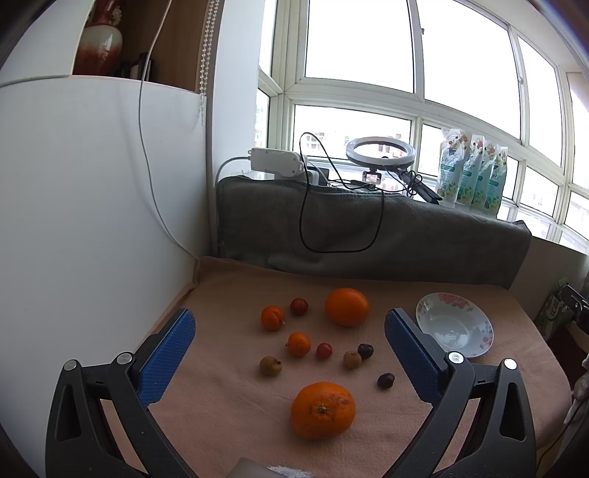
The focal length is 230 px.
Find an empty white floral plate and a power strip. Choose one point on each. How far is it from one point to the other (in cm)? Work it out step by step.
Empty white floral plate: at (454, 329), depth ~ 32.8 cm
Power strip: at (276, 162), depth ~ 43.3 cm
Offset in the image plane ~ 47.4 cm
Depth offset = 43.3 - 32.8 = 10.5 cm
Straight-line distance = sqrt(offset in the image plane**2 + depth offset**2) = sqrt(47.4**2 + 10.5**2) = 48.5 cm
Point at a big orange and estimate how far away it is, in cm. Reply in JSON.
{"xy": [323, 410], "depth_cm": 18.4}
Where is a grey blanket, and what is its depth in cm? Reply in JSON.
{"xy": [368, 235], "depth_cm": 42.3}
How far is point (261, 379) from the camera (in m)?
0.263
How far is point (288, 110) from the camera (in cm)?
100.6
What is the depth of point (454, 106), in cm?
83.5
